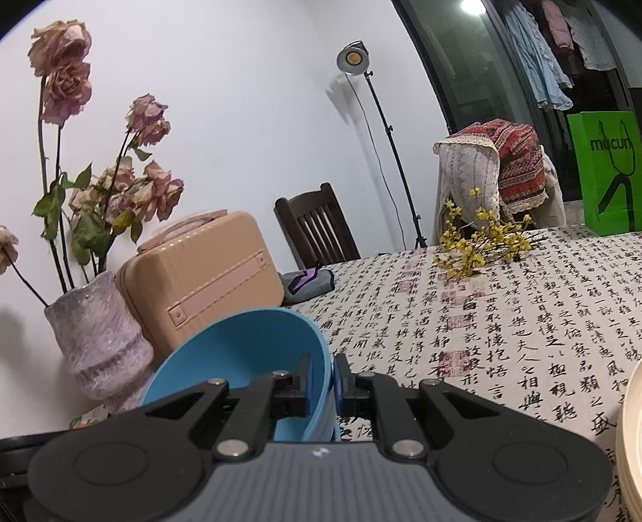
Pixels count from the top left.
Question: Please verify whether the lens is less than 60 inches from the point at (368, 284). Return a boolean.
Answer: True

Question: Is the camera closer to the point at (328, 176) than to the point at (275, 74)? Return a boolean.
Answer: False

Question: In this image, is the point at (500, 333) over 20 inches away from the camera? Return a boolean.
Answer: False

Question: Next: the point at (257, 124) or the point at (158, 407), which is closer to the camera? Answer in a sentence.
Answer: Between the point at (257, 124) and the point at (158, 407), the lens is nearest to the point at (158, 407).

Question: From the camera, how far is the point at (247, 149) in inches? Answer in a sentence.
Answer: The photo places the point at (247, 149) at a depth of 37.0 inches.

